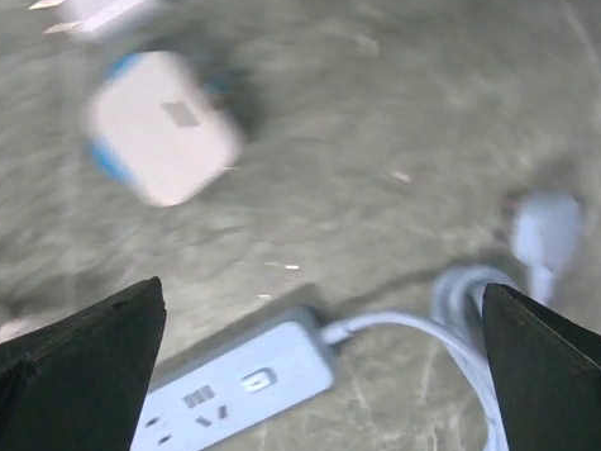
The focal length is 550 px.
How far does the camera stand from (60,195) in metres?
0.326

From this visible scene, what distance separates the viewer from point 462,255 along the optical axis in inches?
11.41

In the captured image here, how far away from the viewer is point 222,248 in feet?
1.035

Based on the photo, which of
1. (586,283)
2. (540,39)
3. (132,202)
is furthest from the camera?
(132,202)

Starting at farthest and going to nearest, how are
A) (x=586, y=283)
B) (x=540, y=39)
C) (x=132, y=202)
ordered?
(x=132, y=202) → (x=586, y=283) → (x=540, y=39)

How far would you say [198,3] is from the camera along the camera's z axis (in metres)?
0.283

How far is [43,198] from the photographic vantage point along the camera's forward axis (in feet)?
1.077

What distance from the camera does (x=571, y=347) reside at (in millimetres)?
91

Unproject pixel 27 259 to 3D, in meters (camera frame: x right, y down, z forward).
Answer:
(-0.163, 0.020, 0.341)

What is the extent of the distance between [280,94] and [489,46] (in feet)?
0.352

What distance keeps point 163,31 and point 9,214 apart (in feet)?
0.475

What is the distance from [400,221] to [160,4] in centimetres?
16.1

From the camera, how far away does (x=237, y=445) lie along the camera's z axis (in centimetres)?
34.9

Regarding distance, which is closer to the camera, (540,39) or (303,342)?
(540,39)

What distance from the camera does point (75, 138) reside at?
0.315 meters

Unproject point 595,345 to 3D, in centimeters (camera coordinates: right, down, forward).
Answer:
(5.2, 2.1, 9.2)

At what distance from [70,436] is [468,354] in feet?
0.764

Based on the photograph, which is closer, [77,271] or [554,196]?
[554,196]

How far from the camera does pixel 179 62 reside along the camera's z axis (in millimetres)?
264

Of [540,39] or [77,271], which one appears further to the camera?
[77,271]

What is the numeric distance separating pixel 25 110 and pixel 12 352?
25.7 centimetres

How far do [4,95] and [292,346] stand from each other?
0.212m

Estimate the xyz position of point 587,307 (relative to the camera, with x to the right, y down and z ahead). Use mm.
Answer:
(155, 44, 284)
